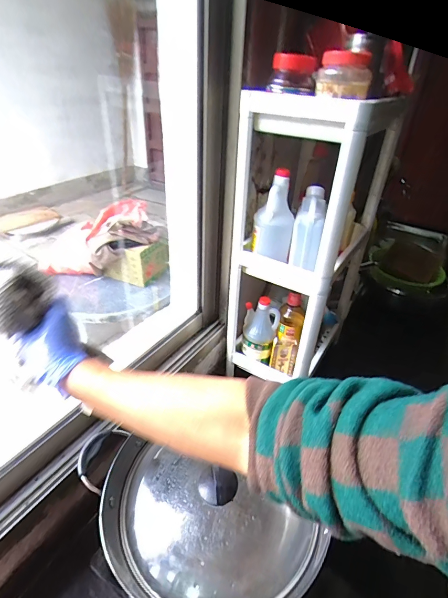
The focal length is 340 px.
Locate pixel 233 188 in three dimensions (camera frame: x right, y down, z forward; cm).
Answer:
(1.9, -22.4, 69.3)

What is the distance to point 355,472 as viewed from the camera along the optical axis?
229 millimetres

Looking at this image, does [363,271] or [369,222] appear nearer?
[369,222]

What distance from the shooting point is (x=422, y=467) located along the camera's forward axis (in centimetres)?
20.1

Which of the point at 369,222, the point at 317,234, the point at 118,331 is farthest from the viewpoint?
the point at 118,331

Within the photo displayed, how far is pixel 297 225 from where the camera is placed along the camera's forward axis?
0.677 metres

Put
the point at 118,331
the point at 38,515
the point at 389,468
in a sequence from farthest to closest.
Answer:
the point at 118,331, the point at 38,515, the point at 389,468

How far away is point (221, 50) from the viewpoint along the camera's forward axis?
601 mm

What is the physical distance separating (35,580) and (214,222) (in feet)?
2.376

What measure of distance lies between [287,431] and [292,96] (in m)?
0.520

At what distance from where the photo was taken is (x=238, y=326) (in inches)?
34.52

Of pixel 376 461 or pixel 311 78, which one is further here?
pixel 311 78

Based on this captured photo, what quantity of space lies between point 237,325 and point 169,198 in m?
0.352

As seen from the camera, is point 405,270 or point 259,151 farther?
point 405,270

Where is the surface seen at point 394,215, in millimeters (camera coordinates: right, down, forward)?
(1076, -526, 2155)

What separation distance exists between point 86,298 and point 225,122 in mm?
1467

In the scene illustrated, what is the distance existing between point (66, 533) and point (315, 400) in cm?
59.1

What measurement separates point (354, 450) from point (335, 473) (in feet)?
0.076

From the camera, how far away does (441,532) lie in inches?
7.69

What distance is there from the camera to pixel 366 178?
0.898 metres

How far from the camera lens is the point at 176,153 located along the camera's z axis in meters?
0.737

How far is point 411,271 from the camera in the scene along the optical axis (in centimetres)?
130.4

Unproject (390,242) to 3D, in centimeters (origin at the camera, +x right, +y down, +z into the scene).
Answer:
(103.0, -34.9, 210.8)
